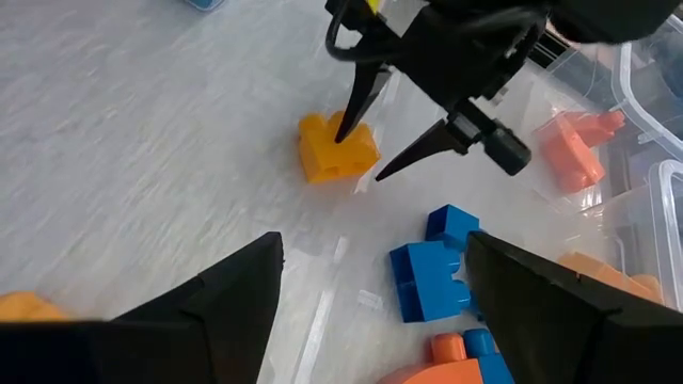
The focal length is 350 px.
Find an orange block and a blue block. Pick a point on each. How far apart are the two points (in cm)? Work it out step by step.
Orange block: at (25, 307), depth ≈ 19.2 cm
Blue block: at (432, 294), depth ≈ 28.5 cm
Gap across the image ≈ 25.3 cm
Depth gap = 28.5 − 19.2 = 9.3 cm
Total distance = √(gap across the image² + depth gap²) = √(25.3² + 9.3²) = 27.0 cm
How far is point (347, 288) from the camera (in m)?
0.293
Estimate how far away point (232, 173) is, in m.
0.294
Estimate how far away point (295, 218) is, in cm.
29.9
